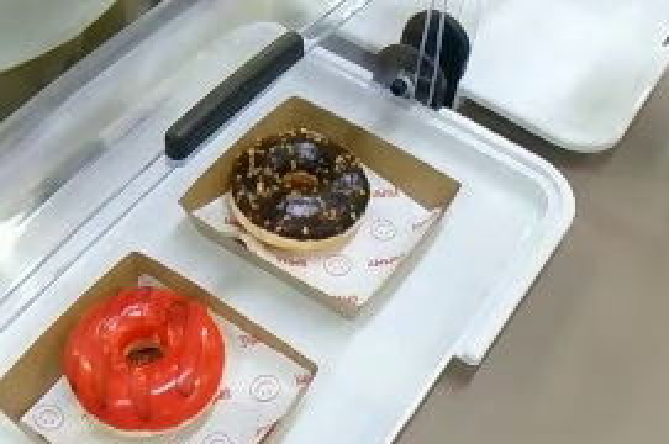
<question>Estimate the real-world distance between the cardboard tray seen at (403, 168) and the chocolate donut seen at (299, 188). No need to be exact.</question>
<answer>about 8 cm</answer>
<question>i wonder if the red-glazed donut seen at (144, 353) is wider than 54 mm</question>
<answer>yes</answer>
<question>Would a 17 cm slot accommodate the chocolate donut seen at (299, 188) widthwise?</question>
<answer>yes</answer>
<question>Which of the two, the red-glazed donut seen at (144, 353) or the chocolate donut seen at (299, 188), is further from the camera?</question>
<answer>the chocolate donut</answer>
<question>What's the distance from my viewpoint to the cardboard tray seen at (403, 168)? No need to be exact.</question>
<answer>about 61 cm</answer>
